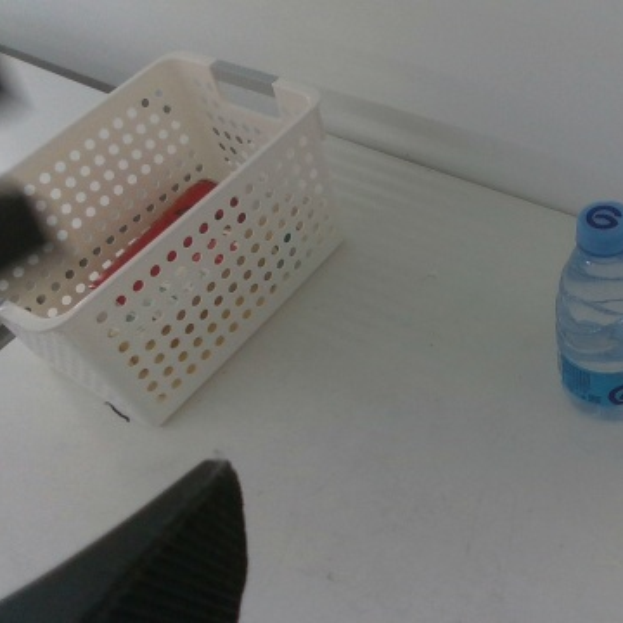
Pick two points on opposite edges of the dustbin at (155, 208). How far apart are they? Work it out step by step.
True size ≈ 21.7 cm
Edge pixels: (70, 125), (266, 318)
Apparent size = √((266 − 70)² + (318 − 125)²) = 275 px
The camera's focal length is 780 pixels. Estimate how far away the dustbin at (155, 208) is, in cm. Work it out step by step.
Distance from the camera = focal length × true size ÷ apparent size = 780 × 21.7 ÷ 275 = 61.5 cm
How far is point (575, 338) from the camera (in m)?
0.491
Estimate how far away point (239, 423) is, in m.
0.583
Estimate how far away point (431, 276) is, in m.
0.656
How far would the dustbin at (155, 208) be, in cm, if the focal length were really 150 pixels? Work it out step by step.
Distance from the camera = focal length × true size ÷ apparent size = 150 × 21.7 ÷ 275 = 11.8 cm
